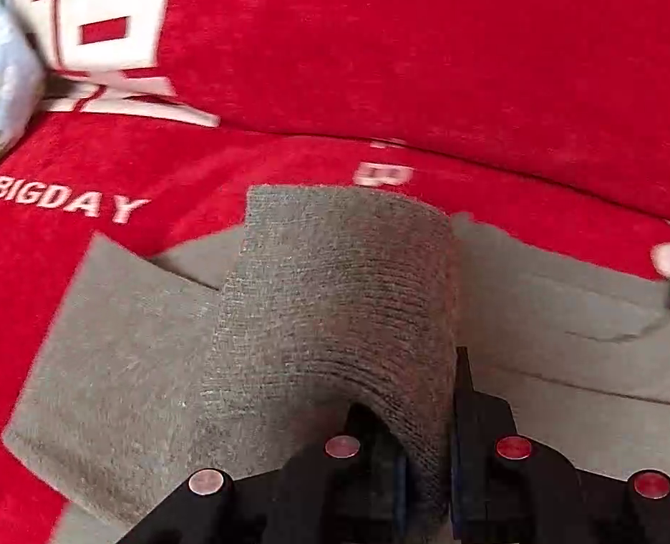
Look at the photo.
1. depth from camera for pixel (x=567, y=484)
6.3 centimetres.
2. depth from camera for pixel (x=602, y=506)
6.0 centimetres.
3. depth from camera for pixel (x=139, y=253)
30.2 centimetres.
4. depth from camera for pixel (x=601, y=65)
17.1 centimetres.
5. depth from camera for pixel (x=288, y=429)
10.4 centimetres.
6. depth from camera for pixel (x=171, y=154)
36.4 centimetres.
